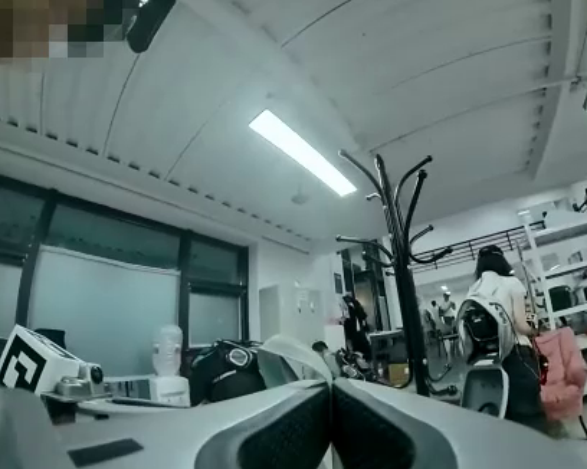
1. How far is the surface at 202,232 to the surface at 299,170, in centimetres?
160.3 centimetres
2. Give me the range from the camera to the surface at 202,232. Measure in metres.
2.998 metres
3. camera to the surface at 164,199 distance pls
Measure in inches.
96.3 inches
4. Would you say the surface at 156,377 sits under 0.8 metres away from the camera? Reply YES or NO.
NO
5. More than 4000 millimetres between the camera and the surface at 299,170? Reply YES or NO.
NO
